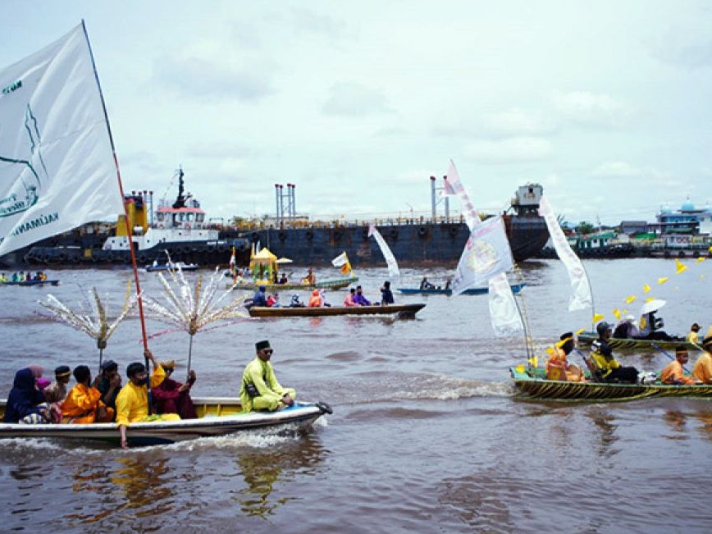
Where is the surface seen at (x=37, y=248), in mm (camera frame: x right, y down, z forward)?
(-32909, -1897, 73790)

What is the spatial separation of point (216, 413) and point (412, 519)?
4560 millimetres

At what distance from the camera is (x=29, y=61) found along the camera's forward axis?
794 cm

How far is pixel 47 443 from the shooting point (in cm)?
982

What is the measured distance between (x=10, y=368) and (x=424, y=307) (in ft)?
53.4

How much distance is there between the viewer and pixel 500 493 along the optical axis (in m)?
7.96

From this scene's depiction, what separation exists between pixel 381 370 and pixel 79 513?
958cm

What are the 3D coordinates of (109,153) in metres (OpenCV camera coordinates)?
(-2.84, -1.30, 8.21)

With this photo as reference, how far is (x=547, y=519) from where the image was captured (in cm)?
710

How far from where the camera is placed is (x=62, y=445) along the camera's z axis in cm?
976

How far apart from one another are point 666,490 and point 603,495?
78 cm

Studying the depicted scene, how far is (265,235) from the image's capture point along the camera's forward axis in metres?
68.9

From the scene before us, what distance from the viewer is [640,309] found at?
30.0 meters

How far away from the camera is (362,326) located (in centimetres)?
2410

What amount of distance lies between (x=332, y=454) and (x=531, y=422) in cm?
361

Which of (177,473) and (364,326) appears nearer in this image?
(177,473)

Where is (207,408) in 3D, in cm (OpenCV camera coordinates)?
(-231, 220, 1088)

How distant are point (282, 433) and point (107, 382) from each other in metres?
2.63

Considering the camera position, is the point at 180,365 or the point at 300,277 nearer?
the point at 180,365

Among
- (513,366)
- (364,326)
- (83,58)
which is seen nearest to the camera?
(83,58)

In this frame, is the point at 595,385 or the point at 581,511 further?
the point at 595,385

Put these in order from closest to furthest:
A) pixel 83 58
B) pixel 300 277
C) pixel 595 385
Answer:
pixel 83 58, pixel 595 385, pixel 300 277

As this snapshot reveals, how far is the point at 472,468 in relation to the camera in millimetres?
8898
